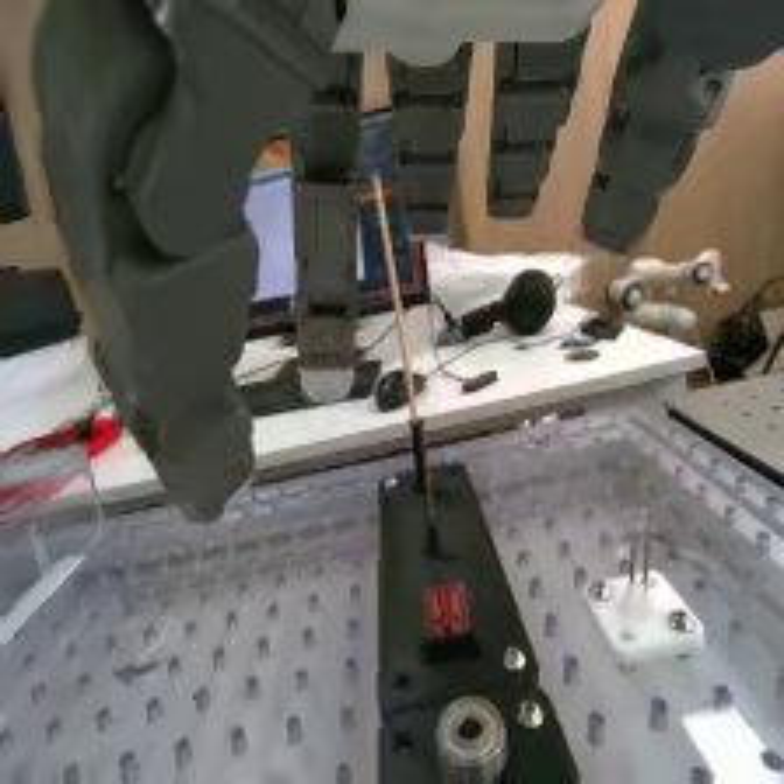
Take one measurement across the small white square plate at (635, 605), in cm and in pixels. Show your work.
Actual size ≈ 3.7 cm
Opposite edges: (599, 626), (669, 587)
Apparent size = √((669 − 599)² + (626 − 587)²) = 80 px
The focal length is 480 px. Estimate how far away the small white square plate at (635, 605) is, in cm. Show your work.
Depth = focal length × actual size ÷ apparent size = 480 × 3.7 ÷ 80 = 22.2 cm
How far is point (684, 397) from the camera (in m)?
0.426
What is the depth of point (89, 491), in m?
0.383
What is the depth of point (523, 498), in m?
0.329
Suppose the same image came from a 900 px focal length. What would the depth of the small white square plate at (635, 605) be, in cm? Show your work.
Depth = focal length × actual size ÷ apparent size = 900 × 3.7 ÷ 80 = 41.6 cm
